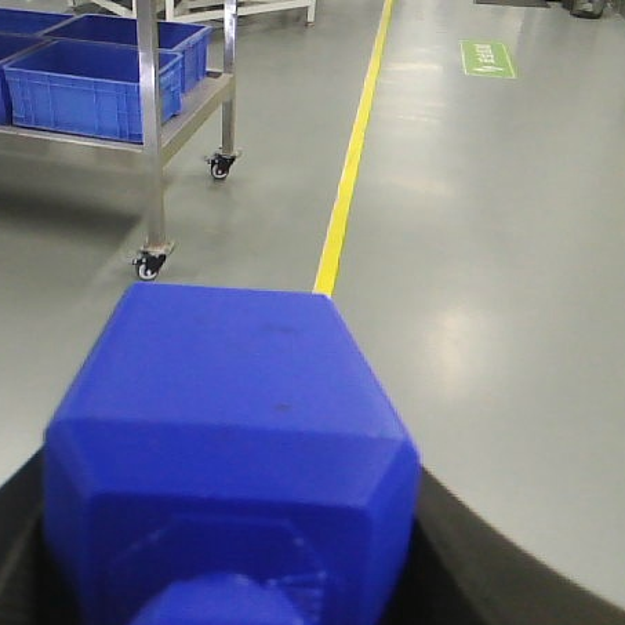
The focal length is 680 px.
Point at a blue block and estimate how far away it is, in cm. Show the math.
Location: (233, 461)
Endpoints: (46, 473), (418, 473)
Size in the image = 418 − 46 = 372 px
Real size ≈ 4.6 cm
Depth = focal length × real size ÷ size in the image = 680 × 4.6 ÷ 372 = 8.4 cm
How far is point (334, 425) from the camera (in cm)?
8.6
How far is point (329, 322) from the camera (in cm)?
12.1
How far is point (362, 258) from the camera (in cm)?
211.6
